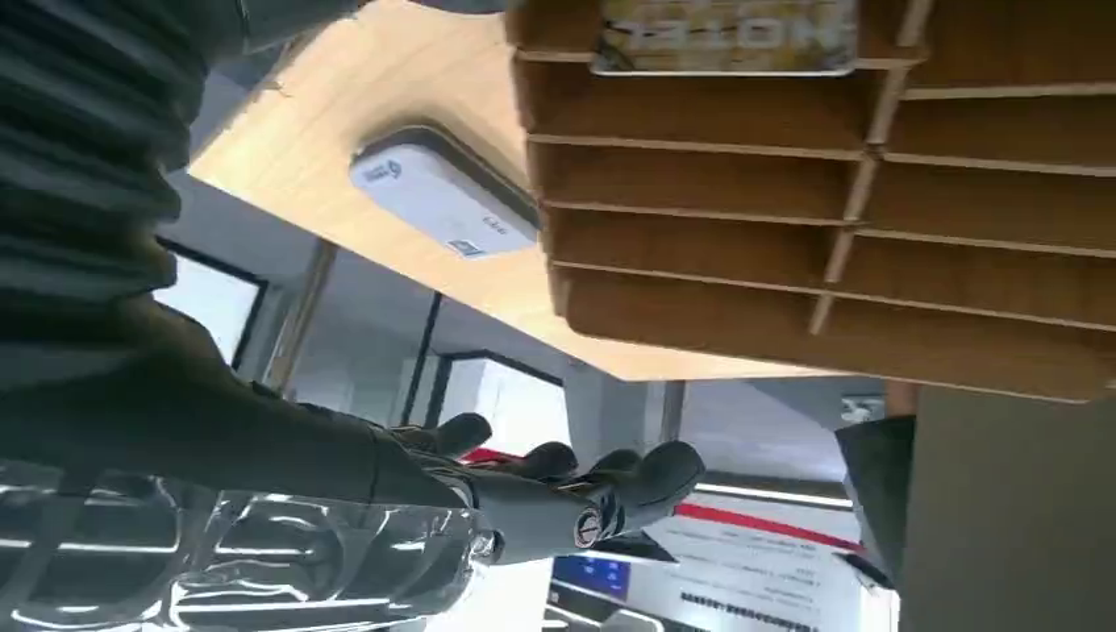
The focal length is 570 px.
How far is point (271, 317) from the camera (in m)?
3.607
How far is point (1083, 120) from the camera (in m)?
0.150
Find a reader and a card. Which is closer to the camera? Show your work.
Reader: pixel (440, 198), depth ≈ 38.2 cm
Card: pixel (725, 32), depth ≈ 14.5 cm
Depths: 14.5 < 38.2
Closer: card
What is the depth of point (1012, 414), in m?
0.321
